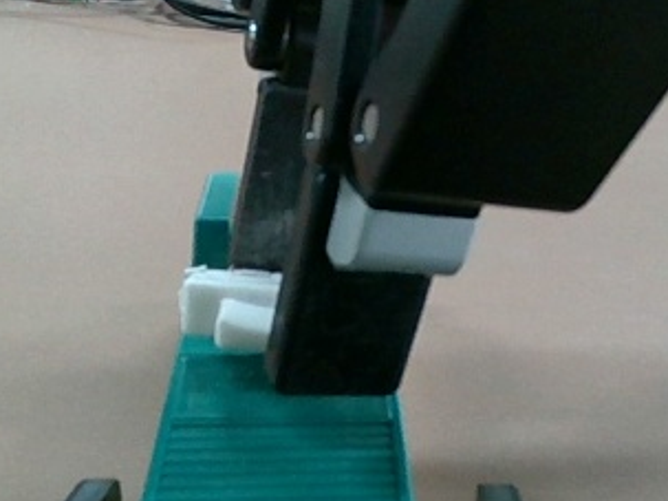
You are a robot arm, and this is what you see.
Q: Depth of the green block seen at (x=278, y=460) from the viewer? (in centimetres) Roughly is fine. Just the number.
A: 14
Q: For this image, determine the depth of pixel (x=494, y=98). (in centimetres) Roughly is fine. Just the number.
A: 10
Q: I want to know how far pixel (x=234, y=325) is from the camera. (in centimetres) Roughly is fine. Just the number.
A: 15
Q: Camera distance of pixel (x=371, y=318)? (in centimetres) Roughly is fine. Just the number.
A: 14
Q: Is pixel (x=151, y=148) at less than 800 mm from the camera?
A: yes
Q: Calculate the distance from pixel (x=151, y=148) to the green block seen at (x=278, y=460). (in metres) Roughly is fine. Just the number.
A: 0.23
